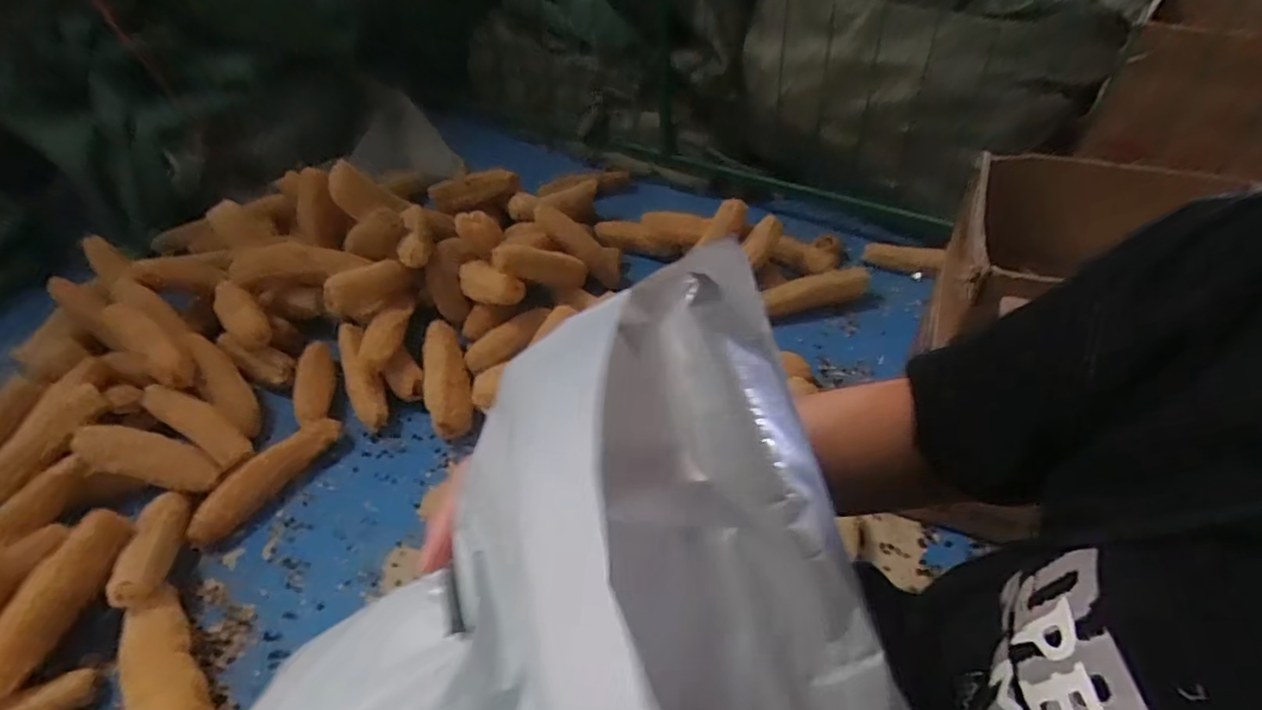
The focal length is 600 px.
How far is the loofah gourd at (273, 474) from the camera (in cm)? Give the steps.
Endpoints: (188, 541), (332, 418)
True size ≈ 30.8 cm
Apparent size = √((332 - 188)² + (541 - 418)²) = 189 px
Distance from the camera = focal length · true size / apparent size = 600 · 30.8 / 189 = 97.8 cm
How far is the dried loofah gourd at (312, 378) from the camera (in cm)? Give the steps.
Endpoints: (318, 341), (304, 426)
True size ≈ 16.0 cm
Apparent size = √((318 - 304)² + (426 - 341)²) = 86 px
Distance from the camera = focal length · true size / apparent size = 600 · 16.0 / 86 = 111.6 cm
